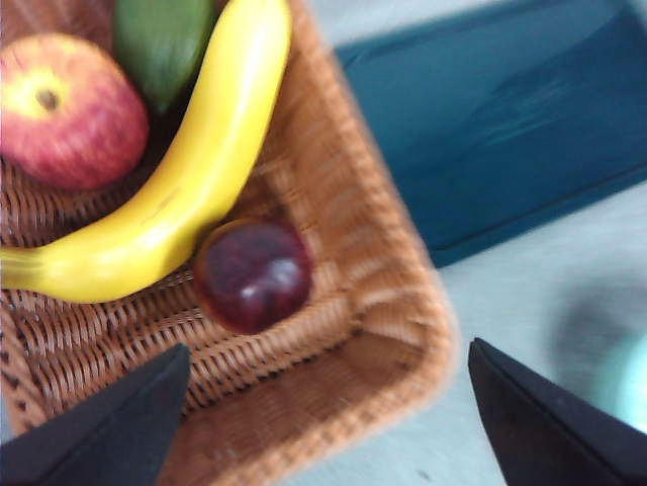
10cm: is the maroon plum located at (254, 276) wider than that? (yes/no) No.
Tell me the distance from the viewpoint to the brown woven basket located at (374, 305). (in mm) 260mm.
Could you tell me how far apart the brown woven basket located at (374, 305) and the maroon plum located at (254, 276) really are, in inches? 3.1in.
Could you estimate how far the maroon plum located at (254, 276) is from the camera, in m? 0.214m.
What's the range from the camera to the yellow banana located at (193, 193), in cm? 23.6cm.
